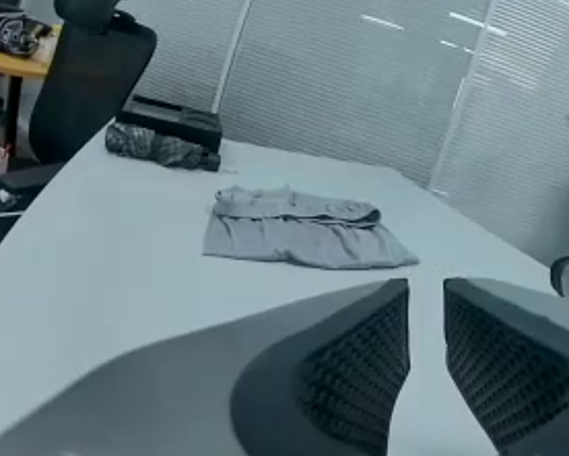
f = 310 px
What distance separates the point at (184, 324) from the camera? Around 36.4 centimetres.
Determine the distance from the point at (448, 184) to the point at (473, 141). roughly 22.5 centimetres
Please tell me the depth of the point at (277, 157) as seen from the camera. Somewhere near 97.7 centimetres.
Give me the depth of the point at (339, 87). About 126.0 centimetres.
camera to the point at (207, 172) distance pls Its depth is about 74.7 centimetres.
